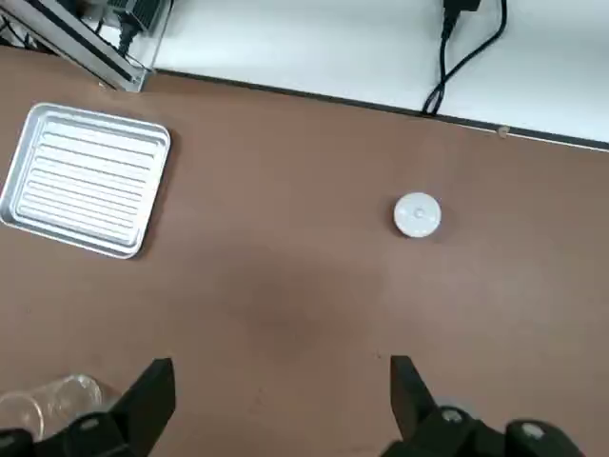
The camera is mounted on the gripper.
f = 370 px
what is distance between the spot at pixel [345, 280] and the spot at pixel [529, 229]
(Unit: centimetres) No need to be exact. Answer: 22
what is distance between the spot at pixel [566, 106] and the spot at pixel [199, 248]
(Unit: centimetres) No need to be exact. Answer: 49
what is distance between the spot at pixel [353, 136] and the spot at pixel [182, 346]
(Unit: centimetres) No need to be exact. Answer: 36
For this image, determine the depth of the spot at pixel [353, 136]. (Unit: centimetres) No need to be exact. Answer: 48
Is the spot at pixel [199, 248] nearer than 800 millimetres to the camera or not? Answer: Yes
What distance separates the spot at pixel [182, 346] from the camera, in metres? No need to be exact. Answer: 0.49
